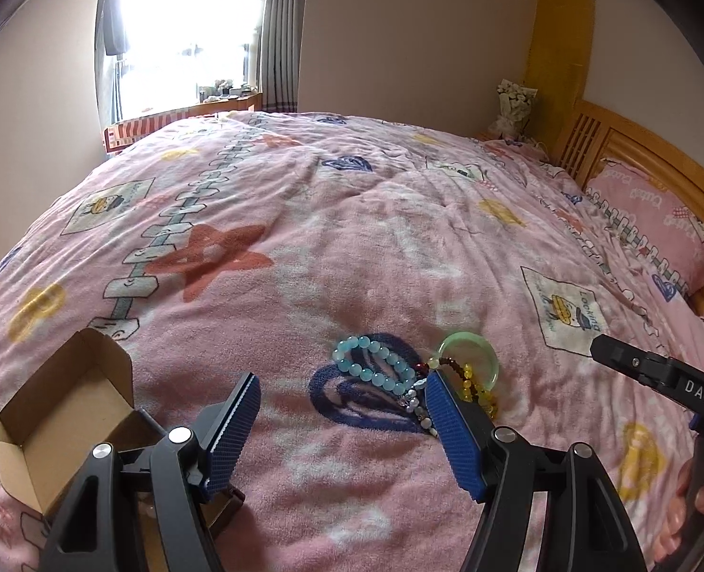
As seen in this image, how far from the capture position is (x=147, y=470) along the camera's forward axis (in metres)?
0.054

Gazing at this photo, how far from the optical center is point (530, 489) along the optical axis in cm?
4.8

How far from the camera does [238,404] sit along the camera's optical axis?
89 mm

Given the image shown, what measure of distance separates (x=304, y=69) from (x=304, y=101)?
230 millimetres

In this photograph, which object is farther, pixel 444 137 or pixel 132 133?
pixel 132 133

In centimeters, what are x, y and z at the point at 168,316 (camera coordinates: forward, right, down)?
(26.5, -19.5, 2.9)

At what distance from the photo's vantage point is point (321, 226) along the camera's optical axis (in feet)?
1.408

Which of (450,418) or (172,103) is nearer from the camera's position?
(450,418)

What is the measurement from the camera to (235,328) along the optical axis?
266mm

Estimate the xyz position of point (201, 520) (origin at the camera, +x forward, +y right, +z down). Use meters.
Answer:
(0.043, -0.034, 0.052)

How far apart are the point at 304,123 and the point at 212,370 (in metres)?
1.008

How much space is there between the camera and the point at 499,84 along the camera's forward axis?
1.392 meters

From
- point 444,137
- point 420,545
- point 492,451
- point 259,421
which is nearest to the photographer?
point 492,451

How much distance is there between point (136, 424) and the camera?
0.522ft

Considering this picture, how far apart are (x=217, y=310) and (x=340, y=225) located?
0.760ft

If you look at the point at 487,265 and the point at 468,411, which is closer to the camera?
the point at 468,411

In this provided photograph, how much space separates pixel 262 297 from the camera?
0.983ft

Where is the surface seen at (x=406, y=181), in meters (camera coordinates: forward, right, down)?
(0.625, 0.123, -0.238)

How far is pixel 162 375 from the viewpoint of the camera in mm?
212

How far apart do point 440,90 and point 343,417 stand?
1.919m

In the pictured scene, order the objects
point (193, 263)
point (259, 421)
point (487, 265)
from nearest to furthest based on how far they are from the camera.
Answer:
1. point (259, 421)
2. point (193, 263)
3. point (487, 265)

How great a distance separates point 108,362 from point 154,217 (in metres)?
0.296

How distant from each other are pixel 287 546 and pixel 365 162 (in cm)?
73.2
